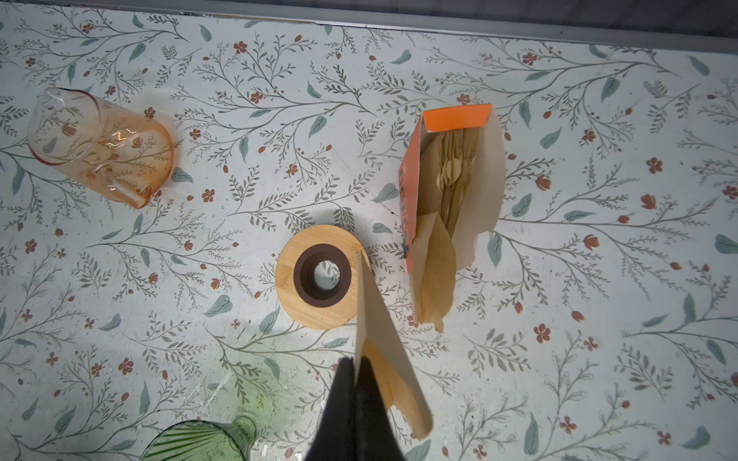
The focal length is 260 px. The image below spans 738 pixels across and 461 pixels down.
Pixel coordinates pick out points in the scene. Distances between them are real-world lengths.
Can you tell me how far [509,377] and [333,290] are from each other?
0.640ft

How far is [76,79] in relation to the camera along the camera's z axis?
36.3 cm

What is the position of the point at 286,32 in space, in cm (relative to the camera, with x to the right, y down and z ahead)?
(-9.2, -24.3, 34.8)

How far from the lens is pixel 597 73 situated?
304 mm

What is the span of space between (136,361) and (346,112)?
0.364m

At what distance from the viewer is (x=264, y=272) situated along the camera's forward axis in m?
0.298

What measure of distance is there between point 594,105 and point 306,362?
42.4cm

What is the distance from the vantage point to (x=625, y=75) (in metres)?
0.301

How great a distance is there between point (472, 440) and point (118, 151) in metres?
0.520

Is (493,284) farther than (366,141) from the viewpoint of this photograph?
No

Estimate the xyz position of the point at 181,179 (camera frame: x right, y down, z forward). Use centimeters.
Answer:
(-21.8, -5.3, 32.5)

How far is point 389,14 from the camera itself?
0.354 metres

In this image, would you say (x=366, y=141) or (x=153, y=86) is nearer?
(x=366, y=141)

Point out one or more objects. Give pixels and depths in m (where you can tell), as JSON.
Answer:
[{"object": "dark insert", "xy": [319, 275], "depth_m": 0.291}, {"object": "orange cardboard filter box", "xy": [411, 191]}]

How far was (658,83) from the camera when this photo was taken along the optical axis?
11.67 inches

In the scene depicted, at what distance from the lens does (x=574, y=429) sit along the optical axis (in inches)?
9.76

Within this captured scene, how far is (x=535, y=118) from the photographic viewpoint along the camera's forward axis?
0.989ft
